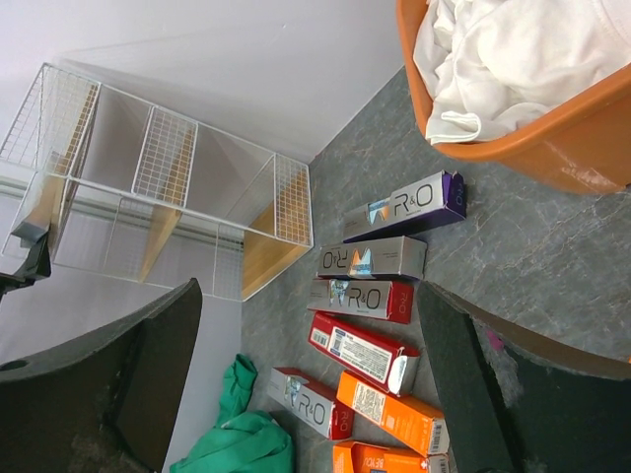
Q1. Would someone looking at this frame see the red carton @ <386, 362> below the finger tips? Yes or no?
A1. yes

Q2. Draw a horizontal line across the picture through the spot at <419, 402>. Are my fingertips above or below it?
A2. above

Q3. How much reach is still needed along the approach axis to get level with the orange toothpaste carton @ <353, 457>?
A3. 1.7 centimeters

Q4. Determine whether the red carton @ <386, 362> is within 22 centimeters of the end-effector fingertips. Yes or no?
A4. no

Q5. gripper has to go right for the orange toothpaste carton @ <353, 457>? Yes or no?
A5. yes

